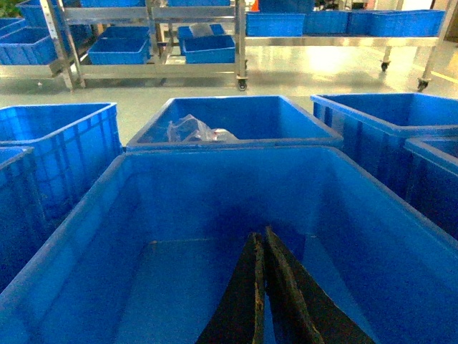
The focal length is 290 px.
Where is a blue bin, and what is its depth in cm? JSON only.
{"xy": [277, 121], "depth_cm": 86.2}
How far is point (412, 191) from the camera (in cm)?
44.9
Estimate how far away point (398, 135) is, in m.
0.464
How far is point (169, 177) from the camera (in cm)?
43.4
